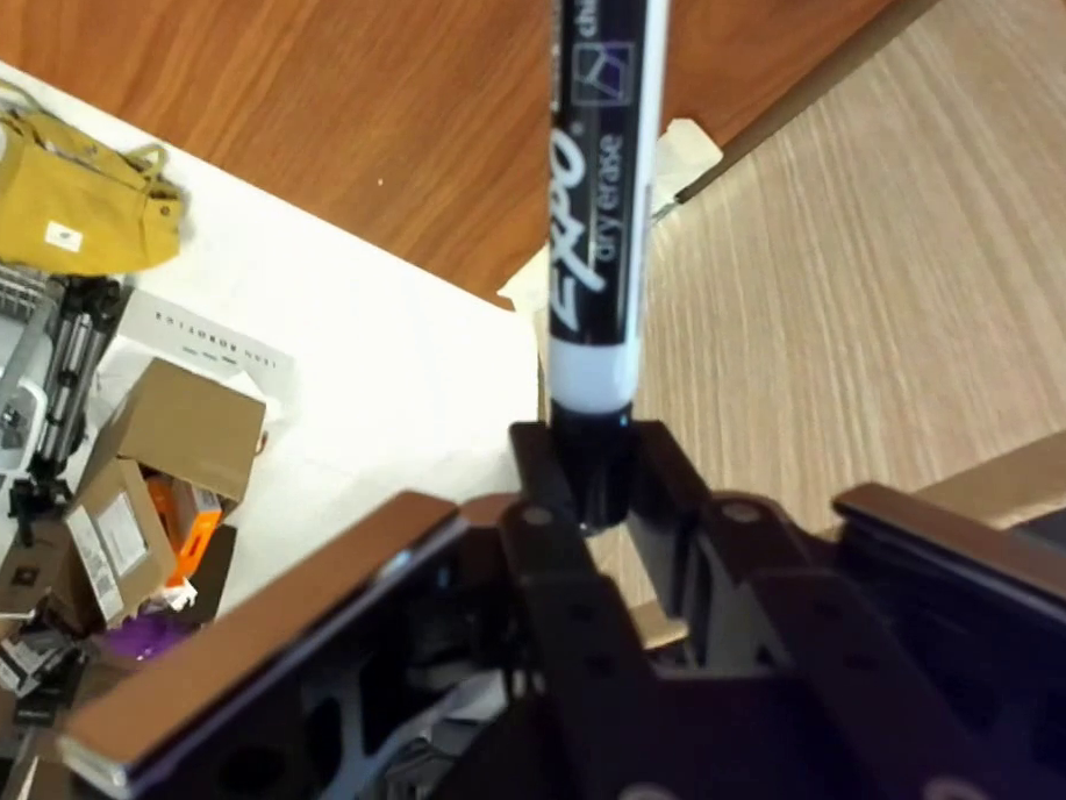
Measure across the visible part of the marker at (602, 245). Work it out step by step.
Actual size ≈ 1.5 cm
Edge pixels: (549, 244), (646, 246)
Apparent size = √((646 − 549)² + (246 − 244)²) = 97 px
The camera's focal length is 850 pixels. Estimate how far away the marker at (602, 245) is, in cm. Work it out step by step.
Distance from the camera = focal length × actual size / apparent size = 850 × 1.5 / 97 = 13.1 cm
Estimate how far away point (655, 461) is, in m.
0.15
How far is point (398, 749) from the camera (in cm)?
10.0
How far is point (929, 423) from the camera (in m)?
0.21
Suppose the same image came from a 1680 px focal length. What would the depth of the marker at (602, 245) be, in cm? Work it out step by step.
Distance from the camera = focal length × actual size / apparent size = 1680 × 1.5 / 97 = 26.0 cm
